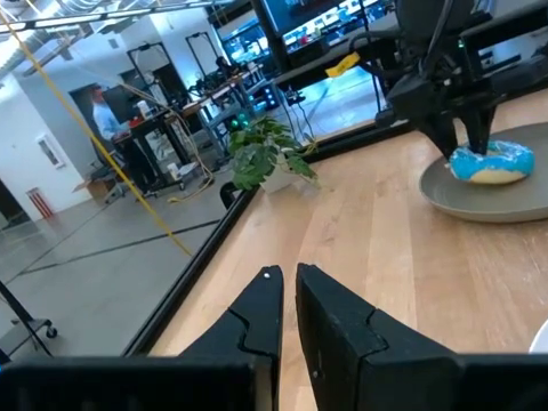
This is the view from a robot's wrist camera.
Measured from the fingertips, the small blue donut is 38.8 cm away.
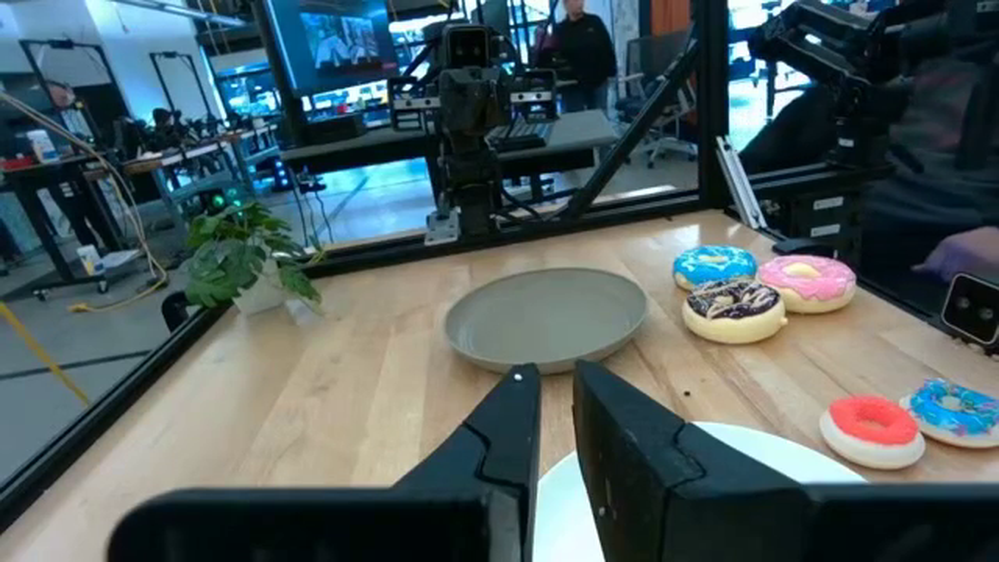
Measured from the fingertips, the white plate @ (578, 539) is 19.4 cm away.
